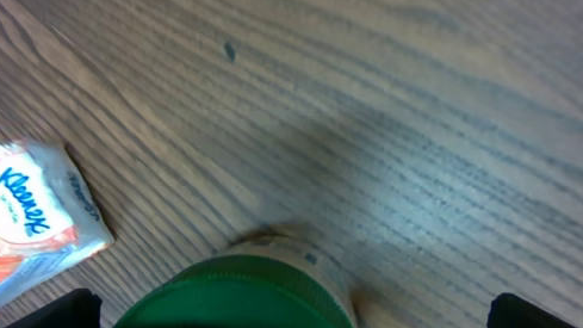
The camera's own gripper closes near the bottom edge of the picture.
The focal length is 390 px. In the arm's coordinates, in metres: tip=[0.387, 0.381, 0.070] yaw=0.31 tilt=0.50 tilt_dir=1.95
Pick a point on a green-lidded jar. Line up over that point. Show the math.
Green-lidded jar: at (245, 322)
Where the gripper would land: (303, 312)
Offset right in the image: about -0.013 m
Offset up in the image: about 0.000 m
Image right, in the arm's axes = (cos(yaw), sin(yaw)) = (cos(0.31), sin(0.31)) = (0.952, 0.305)
Image up, in the arm's axes = (-sin(yaw), cos(yaw)) = (-0.305, 0.952)
Move = offset right * image right + offset up * image up = -0.013 * (0.952, 0.305) + 0.000 * (-0.305, 0.952) = (-0.012, -0.004) m
Target = tip + move = (0.387, 0.381) + (-0.012, -0.004) = (0.375, 0.377) m
Distance to move = sqrt((-0.012)^2 + (-0.004)^2) = 0.013 m
Lined up to begin with (within 0.02 m)? 0.013 < 0.02, so yes
